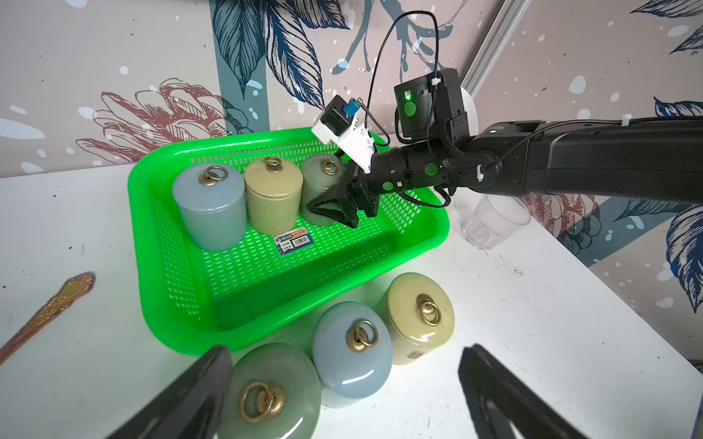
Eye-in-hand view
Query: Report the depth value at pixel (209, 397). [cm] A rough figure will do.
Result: Pixel (209, 397) sits about 8 centimetres away.
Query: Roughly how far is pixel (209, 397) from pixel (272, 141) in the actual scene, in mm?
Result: It comes to 357 millimetres.
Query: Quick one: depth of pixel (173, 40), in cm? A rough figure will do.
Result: I'd say 38 centimetres.
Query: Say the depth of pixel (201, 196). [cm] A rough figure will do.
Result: 29 centimetres from the camera.
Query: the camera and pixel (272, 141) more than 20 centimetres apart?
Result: Yes
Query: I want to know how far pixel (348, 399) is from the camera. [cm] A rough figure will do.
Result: Looks like 21 centimetres.
